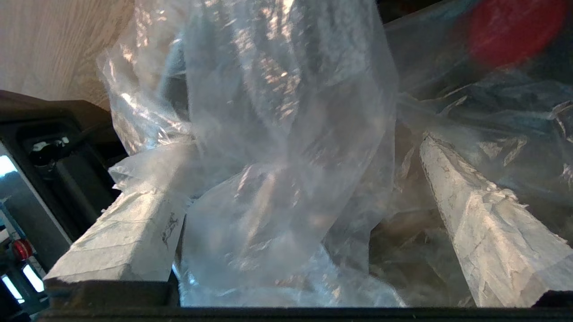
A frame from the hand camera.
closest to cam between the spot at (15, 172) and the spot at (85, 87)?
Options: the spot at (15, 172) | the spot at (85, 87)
the spot at (15, 172)
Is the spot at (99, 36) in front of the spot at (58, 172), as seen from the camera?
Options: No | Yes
No
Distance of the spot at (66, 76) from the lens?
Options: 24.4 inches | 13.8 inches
24.4 inches
